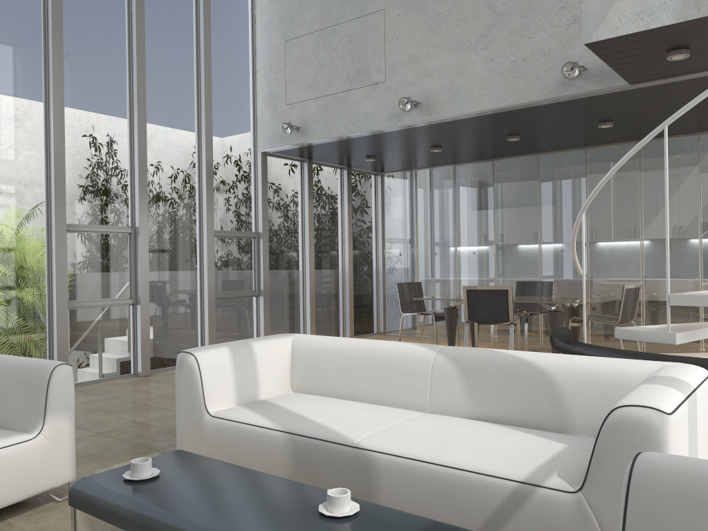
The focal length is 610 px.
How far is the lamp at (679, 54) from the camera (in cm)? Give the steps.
Edge pixels: (666, 56), (690, 53)
True span ~ 18.0 cm
Span in the image = sqrt((690 - 666)**2 + (56 - 53)**2) = 24 px
Distance = focal length * true span / span in the image = 610 * 18.0 / 24 = 457.5 cm
